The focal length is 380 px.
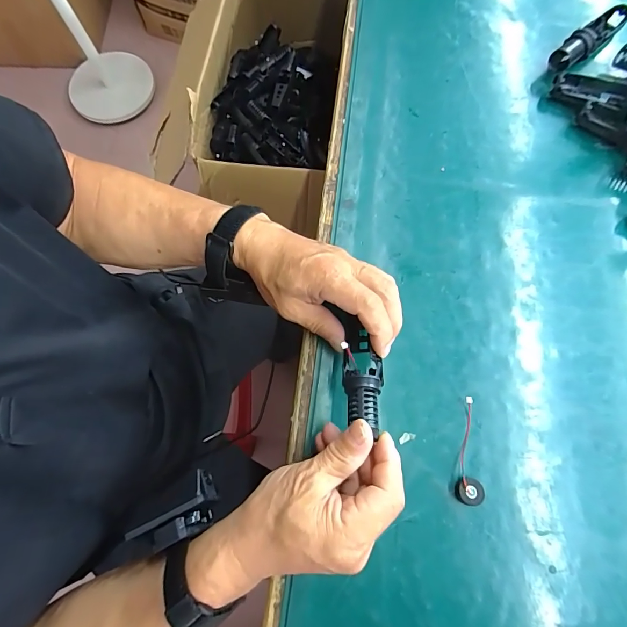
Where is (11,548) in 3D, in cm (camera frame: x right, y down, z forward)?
(-17.7, 13.8, 21.6)

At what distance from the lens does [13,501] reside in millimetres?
215

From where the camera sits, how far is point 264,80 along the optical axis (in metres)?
0.695

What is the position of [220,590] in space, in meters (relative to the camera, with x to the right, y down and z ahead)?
(-0.062, 0.183, 0.249)

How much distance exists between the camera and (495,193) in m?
0.403

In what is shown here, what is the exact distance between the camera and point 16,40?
4.003 feet

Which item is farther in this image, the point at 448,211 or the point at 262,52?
the point at 262,52

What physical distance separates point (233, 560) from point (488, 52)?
22.49 inches

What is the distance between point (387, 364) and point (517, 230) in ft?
0.632

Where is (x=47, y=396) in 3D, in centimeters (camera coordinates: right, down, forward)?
(-17.2, 5.3, 24.1)

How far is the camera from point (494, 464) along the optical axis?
0.331 meters

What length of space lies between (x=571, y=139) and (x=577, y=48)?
0.323ft

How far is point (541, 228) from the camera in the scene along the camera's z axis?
0.397 meters

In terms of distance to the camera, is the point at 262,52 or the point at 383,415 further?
the point at 262,52

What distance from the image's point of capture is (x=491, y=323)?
1.205 ft

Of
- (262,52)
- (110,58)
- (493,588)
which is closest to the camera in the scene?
(493,588)

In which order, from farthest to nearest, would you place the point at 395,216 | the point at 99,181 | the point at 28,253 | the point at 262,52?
the point at 262,52, the point at 395,216, the point at 99,181, the point at 28,253

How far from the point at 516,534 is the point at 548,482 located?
0.052 meters

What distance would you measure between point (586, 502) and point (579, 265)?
0.216 metres

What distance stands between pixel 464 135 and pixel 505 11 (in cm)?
19.3

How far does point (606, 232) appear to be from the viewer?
39.5cm

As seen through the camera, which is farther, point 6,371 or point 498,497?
point 498,497

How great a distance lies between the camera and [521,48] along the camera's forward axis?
0.467m
